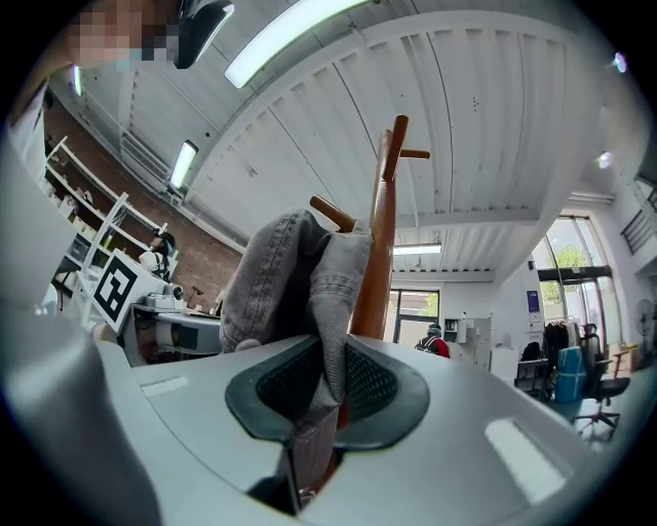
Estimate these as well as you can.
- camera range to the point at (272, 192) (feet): 7.3
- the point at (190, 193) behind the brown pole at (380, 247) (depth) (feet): 7.0
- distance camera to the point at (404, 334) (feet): 11.1
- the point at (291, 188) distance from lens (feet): 6.8
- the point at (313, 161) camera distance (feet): 5.3
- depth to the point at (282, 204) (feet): 8.0
